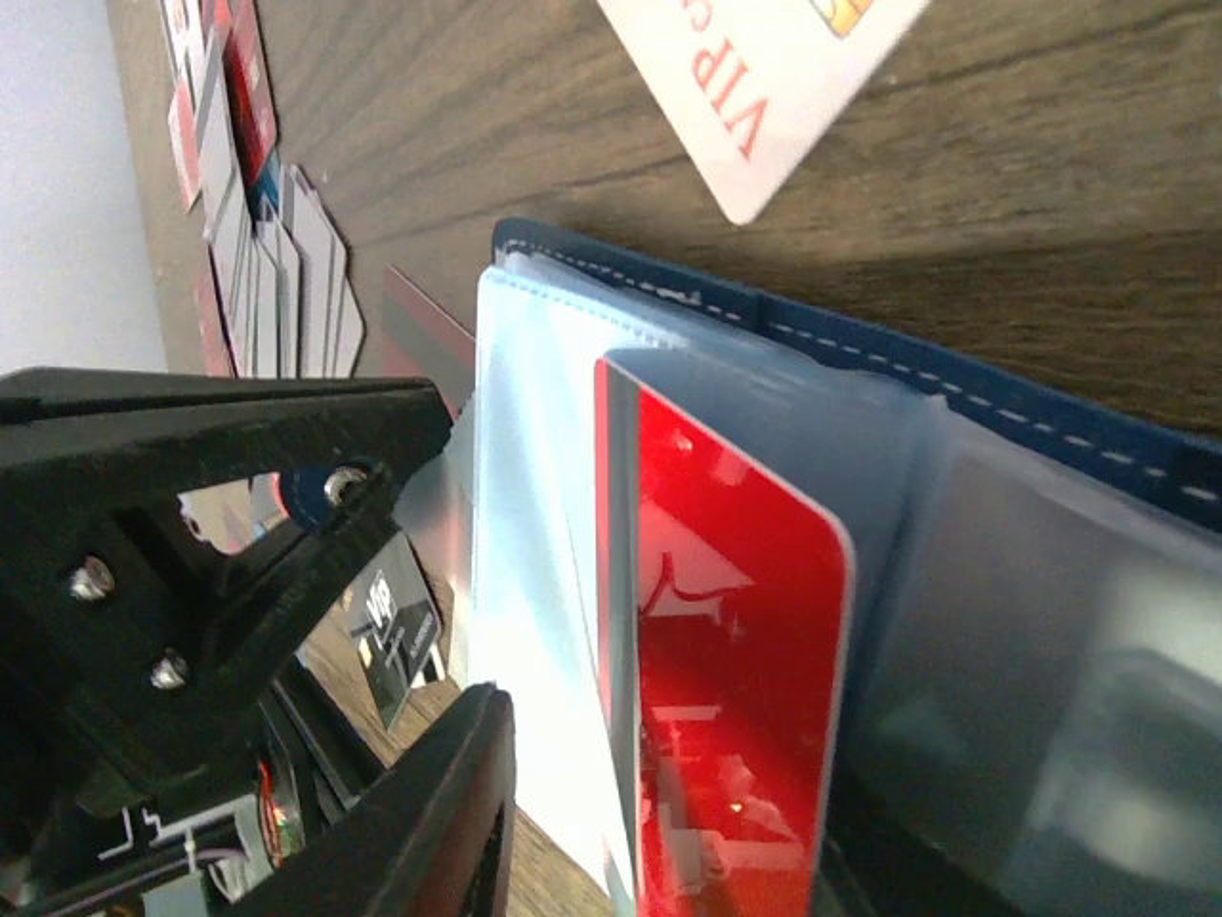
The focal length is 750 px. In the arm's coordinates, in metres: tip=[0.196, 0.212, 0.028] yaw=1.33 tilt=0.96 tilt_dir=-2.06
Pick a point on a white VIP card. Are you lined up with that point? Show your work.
White VIP card: pixel (749, 77)
Going straight down, the gripper lands at: (619, 727)
Gap right in the picture ≈ 0.000 m
Gap up in the picture ≈ 0.078 m
Picture right, in the arm's axes = (cos(yaw), sin(yaw)) = (cos(1.33), sin(1.33)) = (0.238, 0.971)
Picture up, in the arm's axes = (-sin(yaw), cos(yaw)) = (-0.971, 0.238)
Move = gap right × picture right + gap up × picture up = 0.000 × (0.238, 0.971) + 0.078 × (-0.971, 0.238) = (-0.076, 0.019) m
Goal = tip + move = (0.196, 0.212) + (-0.076, 0.019) = (0.120, 0.231) m
Distance to move = √((-0.076)² + 0.019²) = 0.078 m
Lined up (within 0.02 m)? 0.078 ≥ 0.02, so no
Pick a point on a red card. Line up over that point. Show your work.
Red card: pixel (745, 564)
Going straight down, the gripper lands at: (619, 727)
Gap right in the picture ≈ 0.023 m
Gap up in the picture ≈ 0.030 m
Picture right, in the arm's axes = (cos(yaw), sin(yaw)) = (cos(1.33), sin(1.33)) = (0.238, 0.971)
Picture up, in the arm's axes = (-sin(yaw), cos(yaw)) = (-0.971, 0.238)
Move = gap right × picture right + gap up × picture up = 0.023 × (0.238, 0.971) + 0.030 × (-0.971, 0.238) = (-0.024, 0.029) m
Goal = tip + move = (0.196, 0.212) + (-0.024, 0.029) = (0.172, 0.241) m
Distance to move = √((-0.024)² + 0.029²) = 0.038 m
Lined up before the move (within 0.02 m)? 0.038 ≥ 0.02, so no
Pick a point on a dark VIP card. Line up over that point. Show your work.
Dark VIP card: pixel (392, 616)
Going straight down, the gripper lands at: (619, 727)
Gap right in the picture ≈ -0.143 m
Gap up in the picture ≈ -0.044 m, after correcting for the viewing angle (in raw pixels, the point is above the landing spot)
Picture right, in the arm's axes = (cos(yaw), sin(yaw)) = (cos(1.33), sin(1.33)) = (0.238, 0.971)
Picture up, in the arm's axes = (-sin(yaw), cos(yaw)) = (-0.971, 0.238)
Move = gap right × picture right + gap up × picture up = -0.143 × (0.238, 0.971) + (-0.044) × (-0.971, 0.238) = (0.009, -0.149) m
Goal = tip + move = (0.196, 0.212) + (0.009, -0.149) = (0.205, 0.063) m
Distance to move = √(0.009² + (-0.149)²) = 0.149 m
Lined up before the move (within 0.02 m)? 0.149 ≥ 0.02, so no
